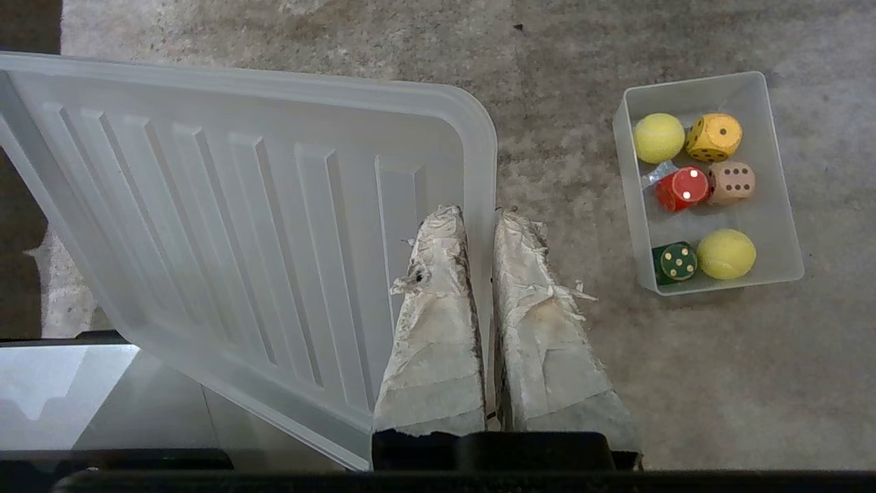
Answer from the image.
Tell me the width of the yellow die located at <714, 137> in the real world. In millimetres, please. 62 mm.
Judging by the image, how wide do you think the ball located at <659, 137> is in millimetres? 63 mm.
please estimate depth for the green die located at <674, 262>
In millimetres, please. 565 mm.
